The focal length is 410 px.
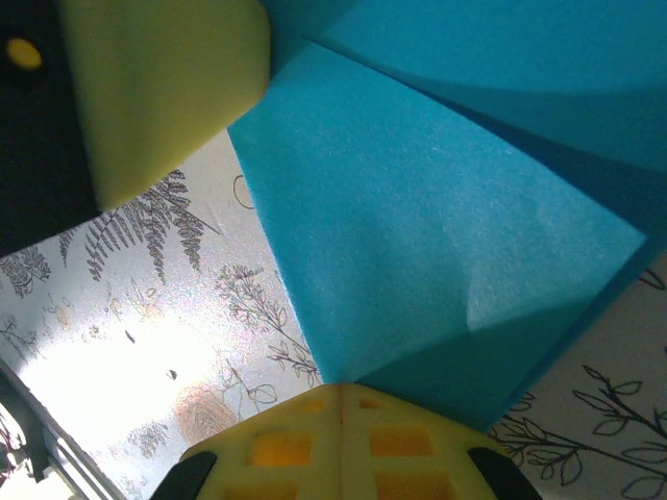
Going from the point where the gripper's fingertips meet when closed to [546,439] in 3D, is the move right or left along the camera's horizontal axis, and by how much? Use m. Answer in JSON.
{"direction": "right", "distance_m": 0.035}

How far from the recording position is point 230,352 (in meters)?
0.114

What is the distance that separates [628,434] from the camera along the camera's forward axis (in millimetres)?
61

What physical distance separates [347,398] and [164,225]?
7.0 centimetres

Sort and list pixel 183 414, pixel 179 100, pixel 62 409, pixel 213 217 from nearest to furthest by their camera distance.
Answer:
pixel 179 100
pixel 213 217
pixel 183 414
pixel 62 409

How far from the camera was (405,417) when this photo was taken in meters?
0.073

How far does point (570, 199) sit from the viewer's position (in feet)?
0.177

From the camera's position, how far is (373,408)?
77 millimetres

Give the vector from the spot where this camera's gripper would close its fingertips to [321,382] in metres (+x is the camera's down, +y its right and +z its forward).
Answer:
(-0.004, -0.005, 0.004)

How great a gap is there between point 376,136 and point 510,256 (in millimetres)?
28

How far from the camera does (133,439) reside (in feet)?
0.589

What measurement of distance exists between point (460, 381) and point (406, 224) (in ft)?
0.099

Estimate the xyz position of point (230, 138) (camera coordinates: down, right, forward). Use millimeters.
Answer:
(-24, -22, 86)

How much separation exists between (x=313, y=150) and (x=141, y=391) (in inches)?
5.22

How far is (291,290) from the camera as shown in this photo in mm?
91

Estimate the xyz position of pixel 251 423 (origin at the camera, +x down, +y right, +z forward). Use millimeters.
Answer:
(31, -15, 72)

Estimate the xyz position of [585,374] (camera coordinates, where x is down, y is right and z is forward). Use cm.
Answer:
(1.9, 3.8, 6.2)

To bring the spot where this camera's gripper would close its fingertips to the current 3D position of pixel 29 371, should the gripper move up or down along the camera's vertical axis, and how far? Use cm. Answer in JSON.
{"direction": "down", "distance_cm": 3.7}

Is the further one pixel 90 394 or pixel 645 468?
pixel 90 394

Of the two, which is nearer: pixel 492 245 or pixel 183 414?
pixel 492 245

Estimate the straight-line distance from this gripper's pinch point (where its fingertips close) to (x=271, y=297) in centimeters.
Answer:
3.0

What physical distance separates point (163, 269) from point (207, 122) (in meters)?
0.072

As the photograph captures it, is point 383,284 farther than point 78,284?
No

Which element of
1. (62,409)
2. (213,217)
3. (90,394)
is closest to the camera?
(213,217)

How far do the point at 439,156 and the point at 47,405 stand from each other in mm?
285

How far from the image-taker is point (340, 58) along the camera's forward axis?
0.067m

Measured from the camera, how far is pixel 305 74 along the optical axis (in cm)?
7.1
